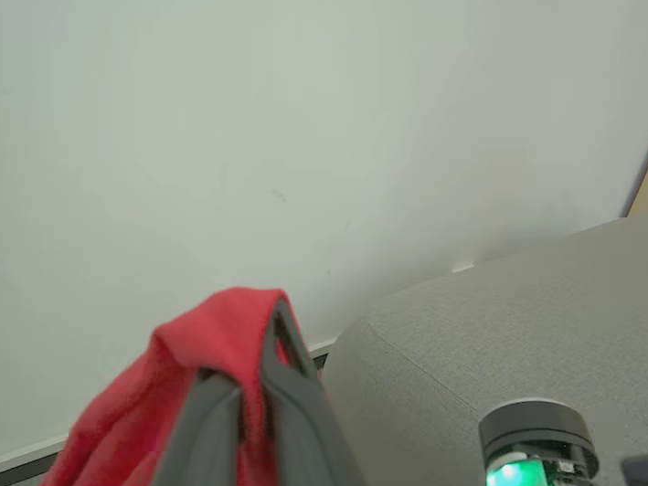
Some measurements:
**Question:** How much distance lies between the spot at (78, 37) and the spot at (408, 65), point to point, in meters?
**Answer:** 0.545 m

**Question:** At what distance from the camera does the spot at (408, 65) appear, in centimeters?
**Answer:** 82.5 cm

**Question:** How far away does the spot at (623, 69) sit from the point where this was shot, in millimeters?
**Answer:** 1292 mm

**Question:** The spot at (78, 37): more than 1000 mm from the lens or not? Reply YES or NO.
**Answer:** NO

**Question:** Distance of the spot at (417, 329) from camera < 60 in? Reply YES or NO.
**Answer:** YES

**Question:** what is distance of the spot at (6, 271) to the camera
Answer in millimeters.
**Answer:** 529 mm

